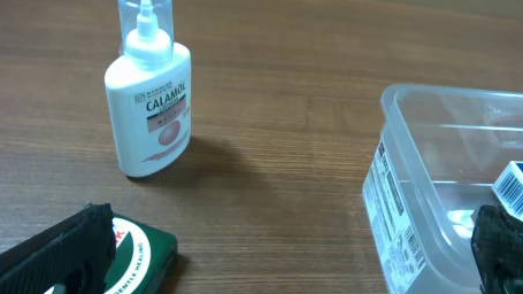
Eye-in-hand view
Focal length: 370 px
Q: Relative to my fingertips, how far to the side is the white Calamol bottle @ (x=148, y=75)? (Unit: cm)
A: 9.0 centimetres to the left
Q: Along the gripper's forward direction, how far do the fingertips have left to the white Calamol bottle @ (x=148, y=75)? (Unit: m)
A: 0.140 metres
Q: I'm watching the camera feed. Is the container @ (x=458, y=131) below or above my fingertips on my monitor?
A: above
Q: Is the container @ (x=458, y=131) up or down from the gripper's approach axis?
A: down
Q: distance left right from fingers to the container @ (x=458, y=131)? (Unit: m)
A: 0.126 metres to the right
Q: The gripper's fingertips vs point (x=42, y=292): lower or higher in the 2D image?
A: higher
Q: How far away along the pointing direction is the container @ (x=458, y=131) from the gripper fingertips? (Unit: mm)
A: 174 millimetres
